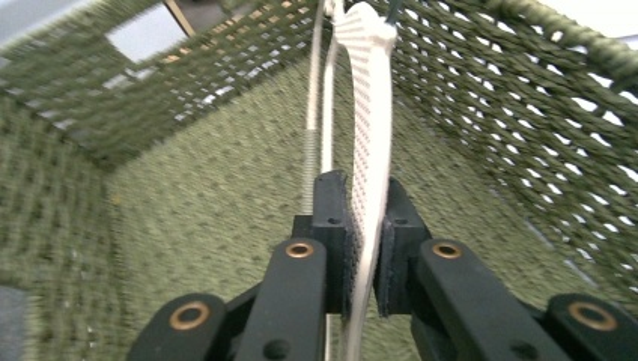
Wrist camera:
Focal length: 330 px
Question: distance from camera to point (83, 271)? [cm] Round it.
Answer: 21 cm

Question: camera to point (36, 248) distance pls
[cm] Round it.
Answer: 18 cm

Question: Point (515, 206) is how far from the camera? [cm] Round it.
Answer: 20 cm

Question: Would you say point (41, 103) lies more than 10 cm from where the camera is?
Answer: yes

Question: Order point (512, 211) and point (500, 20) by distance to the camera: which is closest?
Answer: point (500, 20)

